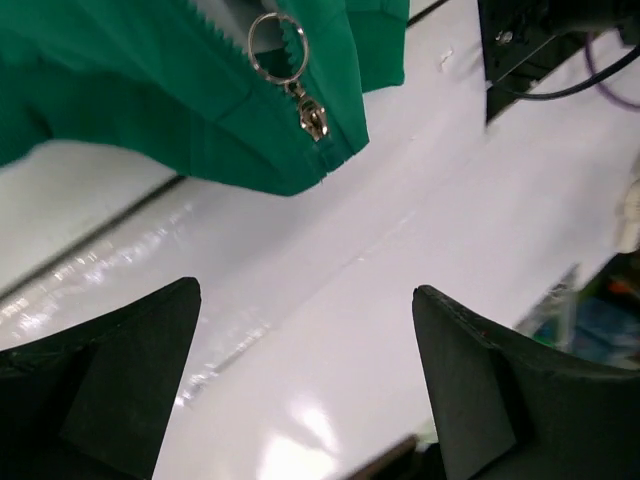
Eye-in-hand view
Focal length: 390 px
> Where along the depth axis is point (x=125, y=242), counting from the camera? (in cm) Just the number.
23.4
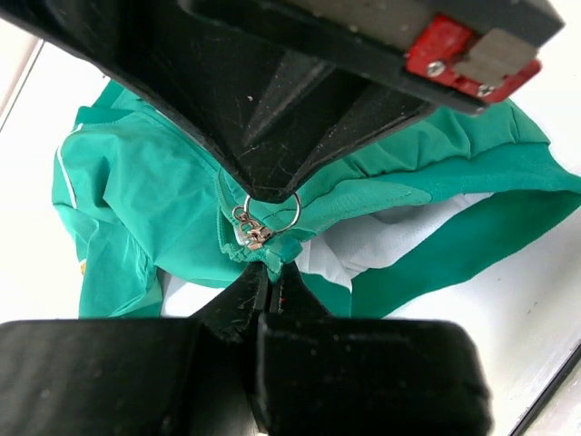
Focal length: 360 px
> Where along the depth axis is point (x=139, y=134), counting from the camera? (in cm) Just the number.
34.9
